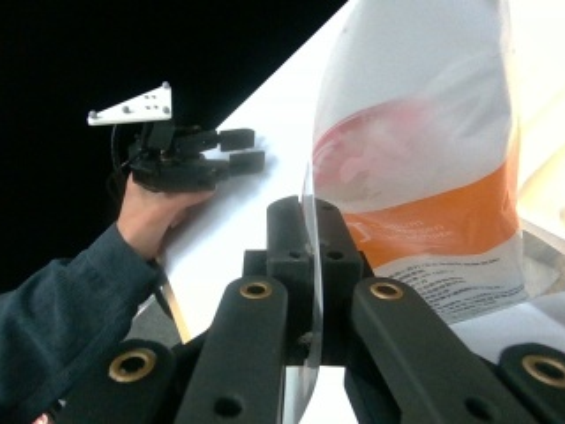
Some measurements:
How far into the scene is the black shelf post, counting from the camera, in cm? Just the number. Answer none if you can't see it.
none

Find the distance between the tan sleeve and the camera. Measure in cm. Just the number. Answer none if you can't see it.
none

